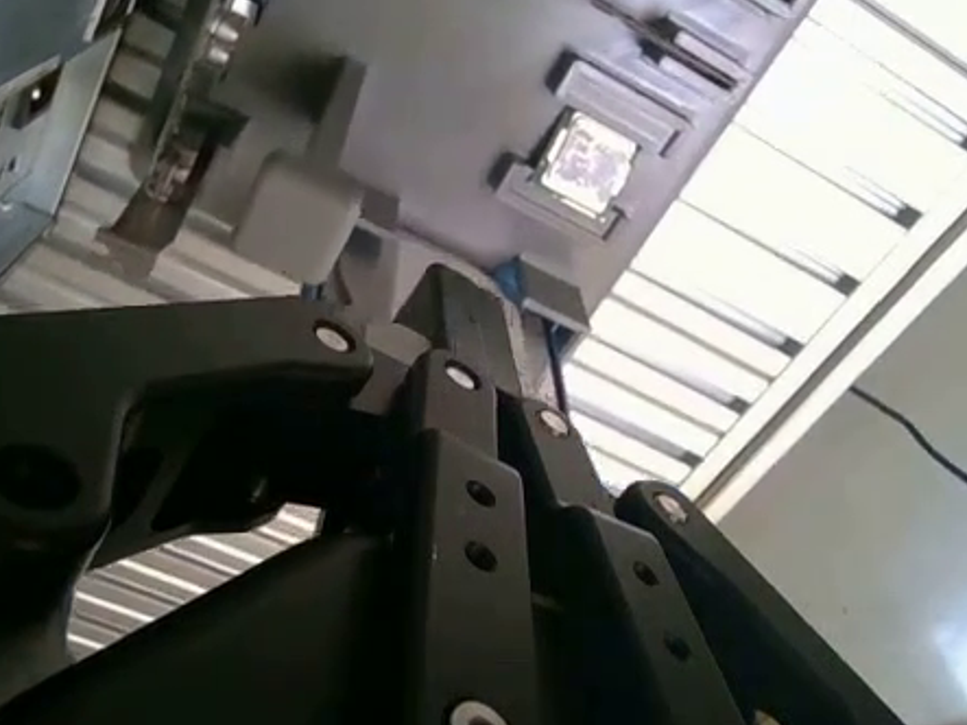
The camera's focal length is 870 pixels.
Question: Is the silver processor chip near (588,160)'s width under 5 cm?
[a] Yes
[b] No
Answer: a

